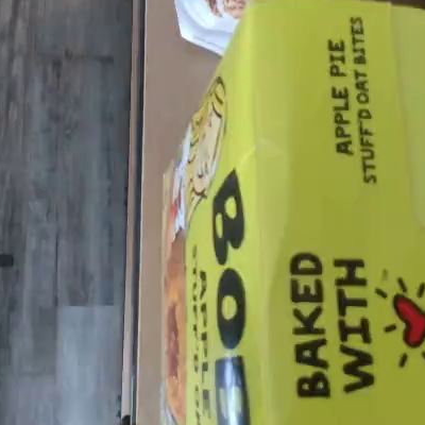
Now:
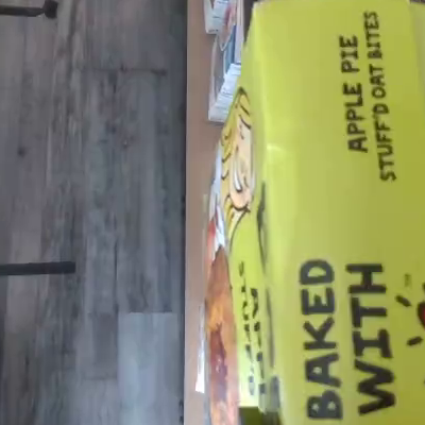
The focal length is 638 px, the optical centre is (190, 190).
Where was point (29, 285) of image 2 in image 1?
out of view
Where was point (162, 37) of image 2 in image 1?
[108, 23]
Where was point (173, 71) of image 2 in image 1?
[120, 59]
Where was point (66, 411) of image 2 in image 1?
[1, 408]
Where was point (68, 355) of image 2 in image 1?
[4, 350]
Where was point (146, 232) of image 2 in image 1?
[88, 223]
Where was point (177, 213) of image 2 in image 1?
[121, 203]
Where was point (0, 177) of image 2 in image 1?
out of view
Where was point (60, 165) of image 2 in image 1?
out of view
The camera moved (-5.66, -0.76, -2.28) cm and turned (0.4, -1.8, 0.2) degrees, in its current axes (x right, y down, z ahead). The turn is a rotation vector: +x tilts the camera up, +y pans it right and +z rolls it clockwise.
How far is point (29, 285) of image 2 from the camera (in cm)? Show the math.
Match in image 1: out of view, so can't triangulate
Depth by eye ≈ 100.3 cm
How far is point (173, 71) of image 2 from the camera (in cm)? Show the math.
Match in image 1: (120, 59)
Lens distortion: small
Corrected for the turn = (120, 59) rotated by (-0.4, 1.8, -0.2) degrees = (140, 64)
Parallax in x = 140 − 173 = -33 px
Pixels from centre = 140 − 190 = -50 px
Depth = (focal length × move right − pixels from centre × move ahead) ÷ parallax = (638 × (-5.66) − (-50) × (-2.28)) ÷ (-33) = (-3611.08 − 114) ÷ (-33) = -3725.08 ÷ (-33) = 112.9 cm
